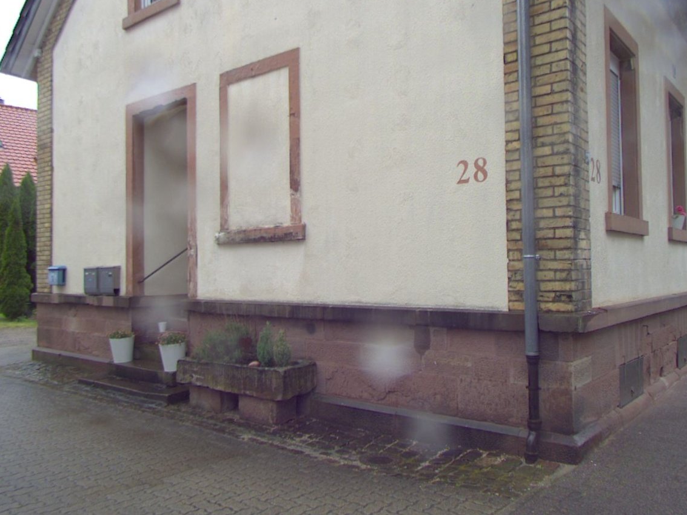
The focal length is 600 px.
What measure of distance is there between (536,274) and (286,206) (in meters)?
2.96

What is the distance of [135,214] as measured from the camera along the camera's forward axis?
340 inches

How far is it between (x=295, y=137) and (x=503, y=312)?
2957mm

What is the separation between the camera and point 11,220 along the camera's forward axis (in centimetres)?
1673

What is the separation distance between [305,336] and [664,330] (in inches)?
163

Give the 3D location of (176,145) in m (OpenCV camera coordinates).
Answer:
(-2.63, -1.69, 9.30)

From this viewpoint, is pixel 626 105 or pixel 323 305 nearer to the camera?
pixel 323 305

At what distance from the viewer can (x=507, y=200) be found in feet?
16.9

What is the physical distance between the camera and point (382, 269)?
5918 millimetres

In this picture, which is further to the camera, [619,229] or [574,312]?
[619,229]

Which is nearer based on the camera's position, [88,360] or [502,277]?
[502,277]

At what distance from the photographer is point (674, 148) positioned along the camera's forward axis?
886cm

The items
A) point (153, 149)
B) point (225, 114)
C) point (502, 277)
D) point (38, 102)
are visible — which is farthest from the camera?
point (38, 102)

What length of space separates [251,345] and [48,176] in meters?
5.71

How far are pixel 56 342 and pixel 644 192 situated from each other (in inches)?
353

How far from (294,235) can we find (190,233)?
1866 millimetres

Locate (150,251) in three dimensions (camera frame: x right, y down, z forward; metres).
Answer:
(-2.90, -0.08, 8.85)

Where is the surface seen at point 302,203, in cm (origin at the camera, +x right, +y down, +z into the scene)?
(-45, -56, 654)

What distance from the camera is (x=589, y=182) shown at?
5.03m

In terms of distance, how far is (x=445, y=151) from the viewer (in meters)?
5.52

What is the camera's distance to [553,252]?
487cm

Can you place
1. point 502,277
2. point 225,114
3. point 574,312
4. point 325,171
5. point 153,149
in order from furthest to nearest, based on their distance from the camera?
point 153,149 → point 225,114 → point 325,171 → point 502,277 → point 574,312

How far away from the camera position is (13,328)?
15317 mm
